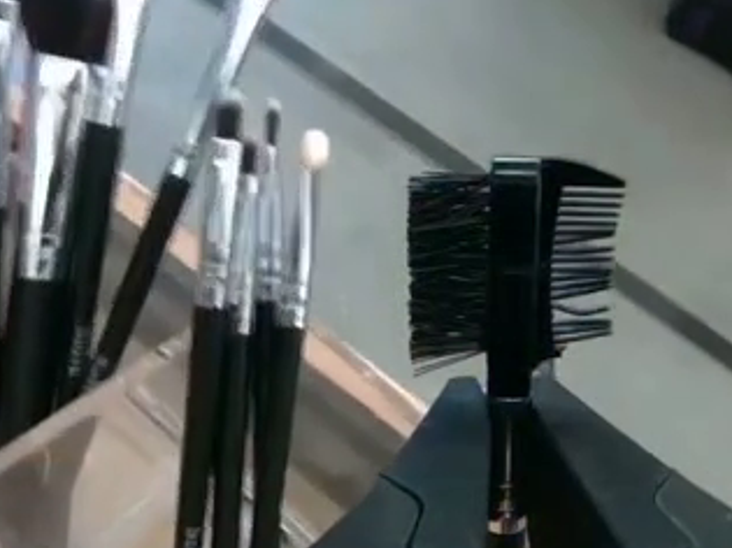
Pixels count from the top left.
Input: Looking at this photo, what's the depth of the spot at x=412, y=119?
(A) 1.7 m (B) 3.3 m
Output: A
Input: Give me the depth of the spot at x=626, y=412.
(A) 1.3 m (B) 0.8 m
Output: A
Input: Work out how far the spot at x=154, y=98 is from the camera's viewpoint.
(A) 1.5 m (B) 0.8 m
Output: A
